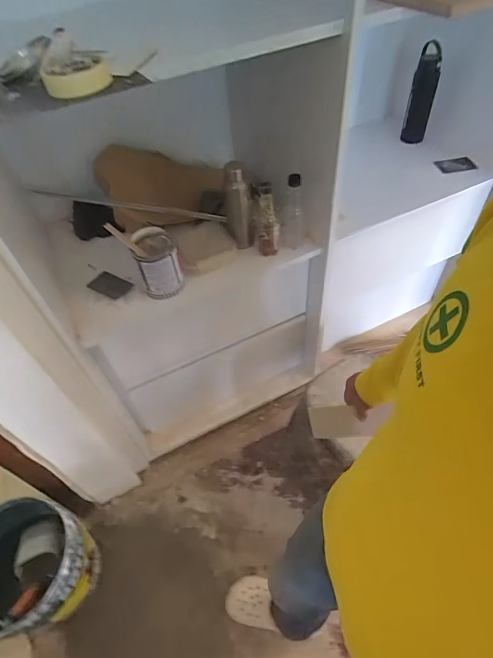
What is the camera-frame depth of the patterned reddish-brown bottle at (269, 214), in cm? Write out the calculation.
Opposite edges: (268, 182), (268, 256)
Actual size across the view ≈ 18.6 cm
Apparent size = 256 − 182 = 74 px
Focal length ≈ 390 px
Distance from the camera = focal length × actual size / apparent size = 390 × 18.6 / 74 = 98.0 cm
